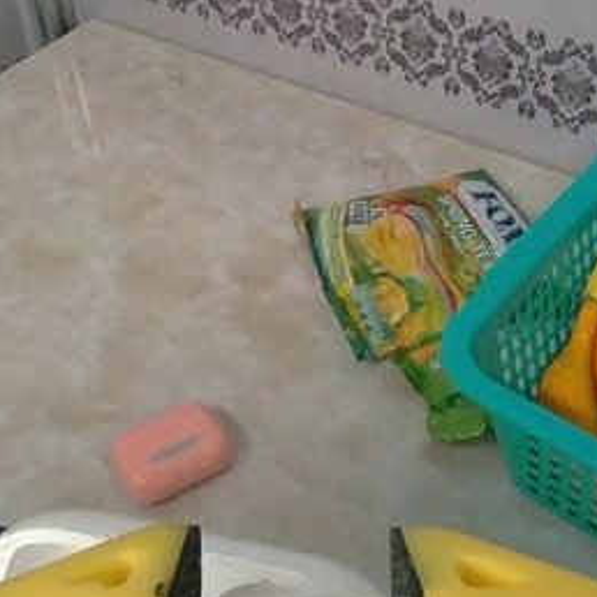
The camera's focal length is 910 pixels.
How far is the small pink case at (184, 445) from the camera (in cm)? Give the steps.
Physical size ≈ 6.0 cm
Edges: (119, 478), (225, 425)
Size in pixels = √((225 - 119)² + (478 - 425)²) = 119 px
Depth = focal length · physical size / size in pixels = 910 · 6.0 / 119 = 45.9 cm
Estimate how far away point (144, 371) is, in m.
0.538
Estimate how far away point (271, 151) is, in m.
0.700
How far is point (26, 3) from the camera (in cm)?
87.4
